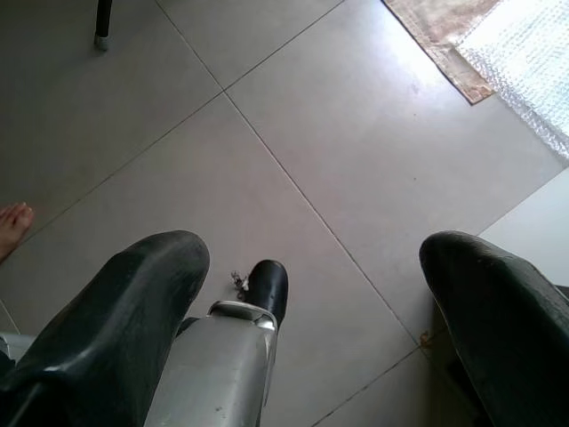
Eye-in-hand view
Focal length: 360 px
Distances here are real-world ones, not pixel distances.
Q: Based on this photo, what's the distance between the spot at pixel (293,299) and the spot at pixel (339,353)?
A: ~12.1 centimetres
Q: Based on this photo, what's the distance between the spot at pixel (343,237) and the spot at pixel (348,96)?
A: ~26.4 centimetres
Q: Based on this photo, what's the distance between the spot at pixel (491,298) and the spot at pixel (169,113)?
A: ~71.4 centimetres
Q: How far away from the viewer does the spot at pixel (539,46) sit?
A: ~63.4 centimetres
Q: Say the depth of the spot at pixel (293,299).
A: ~63.8 centimetres
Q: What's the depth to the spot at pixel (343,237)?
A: ~64.3 centimetres
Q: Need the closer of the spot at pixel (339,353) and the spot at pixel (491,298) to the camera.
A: the spot at pixel (491,298)
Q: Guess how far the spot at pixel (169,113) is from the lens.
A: ~70.0 centimetres
